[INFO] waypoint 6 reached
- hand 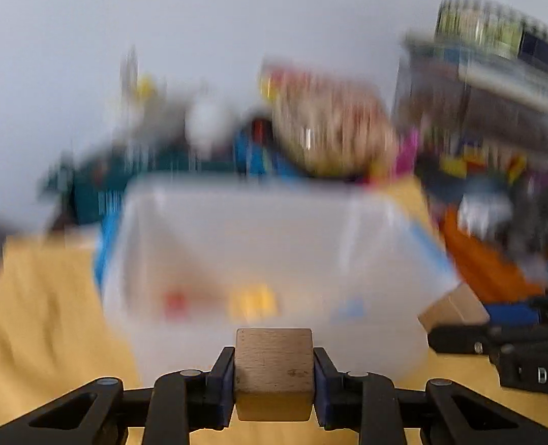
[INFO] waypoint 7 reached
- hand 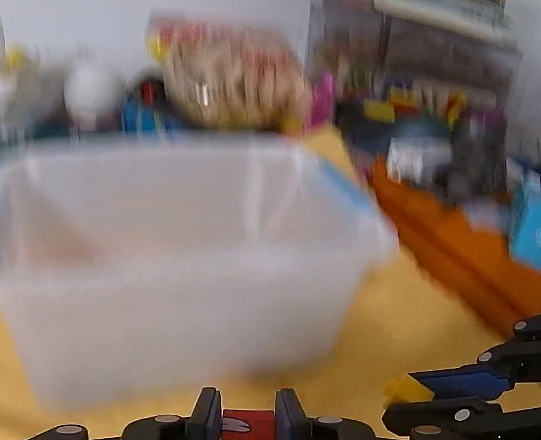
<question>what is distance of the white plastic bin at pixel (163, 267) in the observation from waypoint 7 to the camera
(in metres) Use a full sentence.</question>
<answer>Looking through the camera, the white plastic bin at pixel (163, 267) in the observation from waypoint 7 is about 0.220 m away.</answer>
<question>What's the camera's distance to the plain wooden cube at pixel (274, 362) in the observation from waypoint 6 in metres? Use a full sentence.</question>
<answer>Relative to the camera, the plain wooden cube at pixel (274, 362) in the observation from waypoint 6 sits at a depth of 0.123 m.</answer>
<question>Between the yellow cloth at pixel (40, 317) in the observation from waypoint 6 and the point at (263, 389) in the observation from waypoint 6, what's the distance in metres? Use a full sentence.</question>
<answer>A straight line from the yellow cloth at pixel (40, 317) in the observation from waypoint 6 to the point at (263, 389) in the observation from waypoint 6 would be 0.300 m long.</answer>
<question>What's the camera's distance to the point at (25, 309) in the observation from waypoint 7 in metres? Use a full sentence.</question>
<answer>The camera depth at the point at (25, 309) in the observation from waypoint 7 is 0.210 m.</answer>
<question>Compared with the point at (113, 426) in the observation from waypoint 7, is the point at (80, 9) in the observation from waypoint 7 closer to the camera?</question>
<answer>No</answer>
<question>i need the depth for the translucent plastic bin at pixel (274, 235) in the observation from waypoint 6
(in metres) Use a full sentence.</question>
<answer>The range from the camera to the translucent plastic bin at pixel (274, 235) in the observation from waypoint 6 is 0.380 m.</answer>
